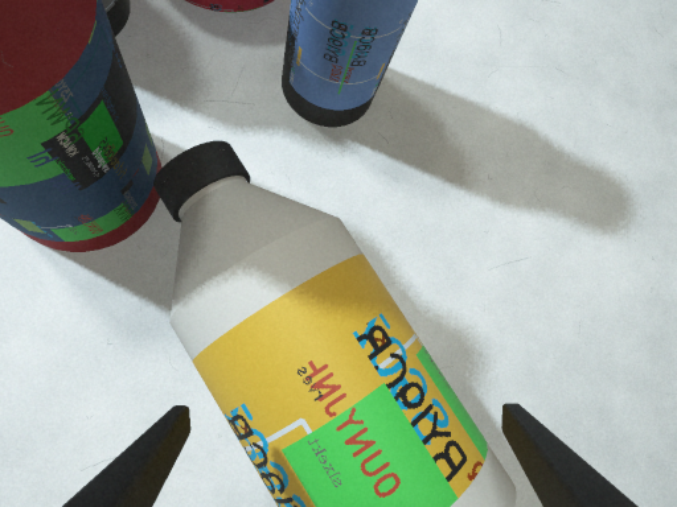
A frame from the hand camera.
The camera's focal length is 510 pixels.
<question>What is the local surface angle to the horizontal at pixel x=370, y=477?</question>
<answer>13°</answer>
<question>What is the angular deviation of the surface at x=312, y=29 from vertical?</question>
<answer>0°</answer>
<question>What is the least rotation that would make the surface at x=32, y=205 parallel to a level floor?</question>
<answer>90°</answer>
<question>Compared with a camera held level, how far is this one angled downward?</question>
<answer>72°</answer>
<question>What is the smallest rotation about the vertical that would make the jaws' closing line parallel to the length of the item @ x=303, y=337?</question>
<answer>57°</answer>
